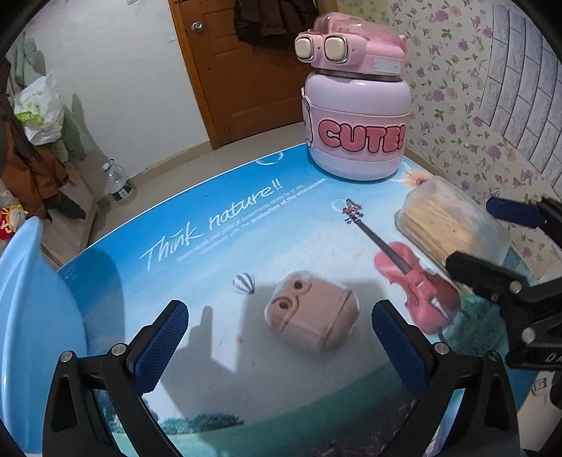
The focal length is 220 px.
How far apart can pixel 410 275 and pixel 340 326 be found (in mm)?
75

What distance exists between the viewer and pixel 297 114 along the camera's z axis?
152.6 cm

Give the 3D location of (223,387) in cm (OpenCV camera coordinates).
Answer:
(-3.4, 9.4, 10.2)

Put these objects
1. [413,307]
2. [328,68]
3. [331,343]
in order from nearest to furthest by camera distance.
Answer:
[331,343] < [413,307] < [328,68]

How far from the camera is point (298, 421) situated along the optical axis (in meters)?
0.085

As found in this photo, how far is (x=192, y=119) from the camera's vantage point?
1.261 metres

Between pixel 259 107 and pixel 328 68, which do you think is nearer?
pixel 328 68

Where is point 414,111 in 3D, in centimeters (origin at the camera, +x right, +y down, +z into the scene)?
(71.3, -63.5, 90.0)

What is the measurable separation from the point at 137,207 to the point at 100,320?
130.5 centimetres

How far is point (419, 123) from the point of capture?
2.987ft

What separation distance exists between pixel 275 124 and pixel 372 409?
5.530 ft

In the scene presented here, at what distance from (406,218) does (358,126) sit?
3.26 inches

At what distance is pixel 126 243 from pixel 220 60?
4.492 feet

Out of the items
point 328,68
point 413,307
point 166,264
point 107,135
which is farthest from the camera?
point 107,135

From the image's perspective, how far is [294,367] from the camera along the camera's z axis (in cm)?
10.8

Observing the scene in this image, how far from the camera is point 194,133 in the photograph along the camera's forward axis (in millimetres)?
1334

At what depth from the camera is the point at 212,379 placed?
0.348 ft

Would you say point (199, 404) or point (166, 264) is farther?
point (166, 264)

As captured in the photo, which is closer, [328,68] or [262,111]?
[328,68]

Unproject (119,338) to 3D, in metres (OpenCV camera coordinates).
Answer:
(-0.132, 0.087, 0.126)

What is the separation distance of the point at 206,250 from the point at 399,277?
15.2 centimetres

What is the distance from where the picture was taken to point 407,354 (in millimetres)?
65

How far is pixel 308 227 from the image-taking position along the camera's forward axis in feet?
0.581
